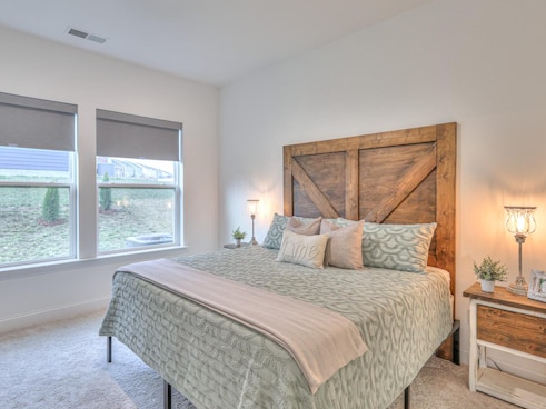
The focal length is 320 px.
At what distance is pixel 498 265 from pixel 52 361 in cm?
341

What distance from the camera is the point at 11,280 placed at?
2.87 metres

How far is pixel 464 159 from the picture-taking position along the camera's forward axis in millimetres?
2571

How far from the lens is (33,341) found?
8.75ft

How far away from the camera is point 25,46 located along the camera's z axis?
113 inches

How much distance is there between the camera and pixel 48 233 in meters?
3.20

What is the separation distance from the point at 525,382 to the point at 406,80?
7.83 feet

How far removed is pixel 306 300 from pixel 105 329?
1618mm

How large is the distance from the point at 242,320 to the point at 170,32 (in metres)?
2.76

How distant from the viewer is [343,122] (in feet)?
10.7

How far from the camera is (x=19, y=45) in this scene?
9.33 feet

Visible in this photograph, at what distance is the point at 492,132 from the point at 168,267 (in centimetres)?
257

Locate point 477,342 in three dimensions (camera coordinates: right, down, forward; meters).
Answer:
(1.31, 0.89, 2.18)

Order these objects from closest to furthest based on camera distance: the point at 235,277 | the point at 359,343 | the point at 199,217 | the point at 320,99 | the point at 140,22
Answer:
1. the point at 359,343
2. the point at 235,277
3. the point at 140,22
4. the point at 320,99
5. the point at 199,217

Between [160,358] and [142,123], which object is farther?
[142,123]

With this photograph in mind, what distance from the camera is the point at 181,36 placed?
9.90 feet

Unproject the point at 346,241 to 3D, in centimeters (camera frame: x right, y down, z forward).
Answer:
(57, 29, 257)

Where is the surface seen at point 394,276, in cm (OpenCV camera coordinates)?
(82, 49, 227)

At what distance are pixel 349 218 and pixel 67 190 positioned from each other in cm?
299

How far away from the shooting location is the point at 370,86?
3.04 metres

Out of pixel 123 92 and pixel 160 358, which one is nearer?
pixel 160 358

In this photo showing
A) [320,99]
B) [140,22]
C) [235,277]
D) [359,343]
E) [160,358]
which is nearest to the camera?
[359,343]

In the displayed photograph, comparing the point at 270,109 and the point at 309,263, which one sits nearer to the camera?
the point at 309,263
